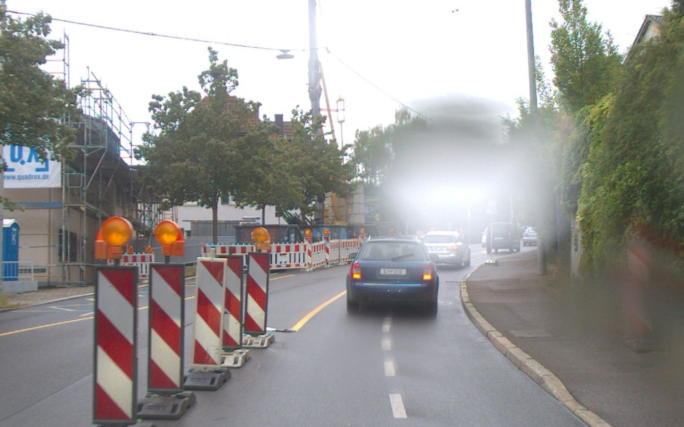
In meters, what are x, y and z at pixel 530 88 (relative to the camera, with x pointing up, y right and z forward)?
(3.65, 5.76, 25.05)

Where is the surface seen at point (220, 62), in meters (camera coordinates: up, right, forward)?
(5.98, -5.03, 34.32)

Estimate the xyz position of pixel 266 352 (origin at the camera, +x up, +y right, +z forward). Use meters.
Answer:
(-1.77, -1.01, 10.99)

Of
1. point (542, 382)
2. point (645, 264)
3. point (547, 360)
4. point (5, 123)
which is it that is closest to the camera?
point (542, 382)

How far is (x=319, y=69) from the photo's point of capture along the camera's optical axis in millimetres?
49816

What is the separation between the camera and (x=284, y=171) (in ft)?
134

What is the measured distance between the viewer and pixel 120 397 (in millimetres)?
5770

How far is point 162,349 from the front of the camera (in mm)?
7025

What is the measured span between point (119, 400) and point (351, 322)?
8723mm

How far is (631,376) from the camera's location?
8.14 m

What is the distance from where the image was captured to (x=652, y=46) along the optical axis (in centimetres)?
1099

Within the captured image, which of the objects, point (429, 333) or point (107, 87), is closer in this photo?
point (429, 333)

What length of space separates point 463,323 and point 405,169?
59.7m

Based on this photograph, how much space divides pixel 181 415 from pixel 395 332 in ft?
23.8

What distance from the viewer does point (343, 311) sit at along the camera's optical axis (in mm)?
16114

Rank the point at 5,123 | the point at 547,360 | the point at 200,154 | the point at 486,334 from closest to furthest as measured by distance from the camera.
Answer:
the point at 547,360 → the point at 486,334 → the point at 5,123 → the point at 200,154

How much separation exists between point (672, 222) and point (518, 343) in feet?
7.93

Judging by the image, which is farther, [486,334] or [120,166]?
[120,166]

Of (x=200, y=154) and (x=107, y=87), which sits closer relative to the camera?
(x=107, y=87)

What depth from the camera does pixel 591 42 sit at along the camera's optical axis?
885 inches

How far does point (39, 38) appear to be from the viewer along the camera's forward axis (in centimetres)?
1713

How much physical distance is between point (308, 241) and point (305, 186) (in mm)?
8013

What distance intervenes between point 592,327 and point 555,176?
8.64 meters
